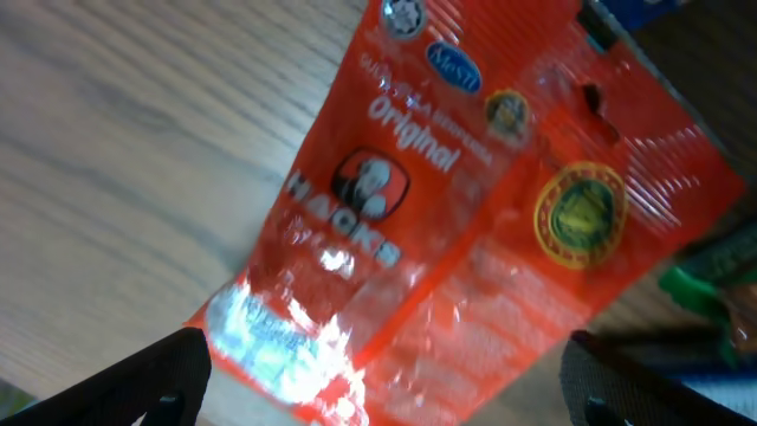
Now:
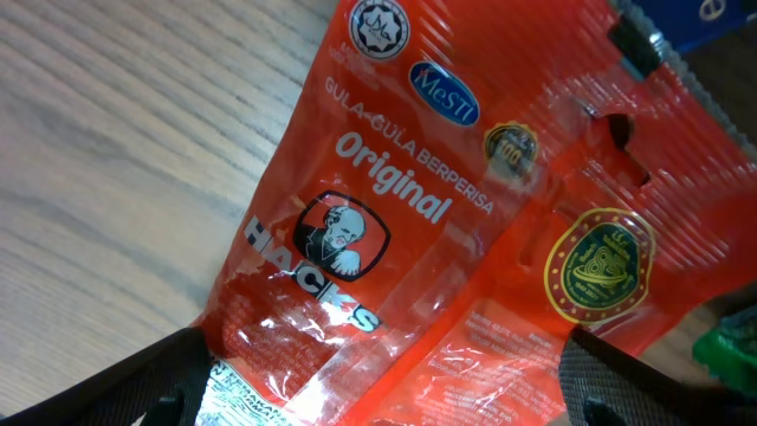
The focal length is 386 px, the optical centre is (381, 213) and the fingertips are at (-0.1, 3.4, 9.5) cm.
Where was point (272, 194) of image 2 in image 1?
[313, 151]
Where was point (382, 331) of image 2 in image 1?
[403, 263]
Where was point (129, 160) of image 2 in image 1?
[180, 132]
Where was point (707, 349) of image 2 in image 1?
[671, 281]
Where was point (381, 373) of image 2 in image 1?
[401, 300]
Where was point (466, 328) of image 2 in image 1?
[471, 261]
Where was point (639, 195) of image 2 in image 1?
[611, 153]
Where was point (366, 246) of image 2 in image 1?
[390, 191]
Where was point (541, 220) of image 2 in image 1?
[531, 171]
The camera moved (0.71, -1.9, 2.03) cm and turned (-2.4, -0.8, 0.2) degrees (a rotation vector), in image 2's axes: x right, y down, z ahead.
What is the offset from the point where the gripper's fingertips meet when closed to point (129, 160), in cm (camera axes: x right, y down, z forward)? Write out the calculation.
Same point in image 1: (180, 132)
Lens distortion: small
Corrected for the turn = (180, 132) rotated by (2.4, 0.8, -0.2) degrees = (185, 116)
Shift in x = 185 - 129 = 56 px
Pixels from centre = 185 - 381 = -196 px
Depth = (focal length * move right - pixels from centre * move ahead) / shift = (386 * 0.71 - (-196) * 2.03) / 56 = (274.06 - (-397.88)) / 56 = 671.94 / 56 = 12.0 cm
Right of the camera = (x - centre x) * depth / focal length = (129 - 381) * 12.0 / 386 = -7.8 cm
Down from the camera = (y - centre y) * depth / focal length = (160 - 213) * 12.0 / 386 = -1.6 cm
From the fingertips = (right, down, depth) - fingertips = (-7.8, -1.6, 12.0) - (-0.1, 3.4, 9.5) = (-7.7, -5.0, 2.5) cm
Would the fingertips close on that exact spot? no
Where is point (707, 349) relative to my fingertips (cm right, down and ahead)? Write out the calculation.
Same point in image 1: (671, 281)
Lens distortion: small
Corrected for the turn = (671, 281) rotated by (2.4, 0.8, -0.2) degrees = (678, 264)
Shift in y = 264 - 349 = -85 px
Pixels from centre = 264 - 213 = 51 px
Depth = (focal length * move down - pixels from centre * move ahead) / shift = (386 * (-1.9) - 51 * 2.03) / (-85) = (-733.4 - 103.53) / (-85) = -836.93 / (-85) = 9.8 cm
Right of the camera: about 8.5 cm
Down from the camera: about 3.5 cm
From the fingertips = (right, down, depth) - fingertips = (8.5, 3.5, 9.8) - (-0.1, 3.4, 9.5) = (8.6, 0.1, 0.3) cm
Would the fingertips close on that exact spot? no
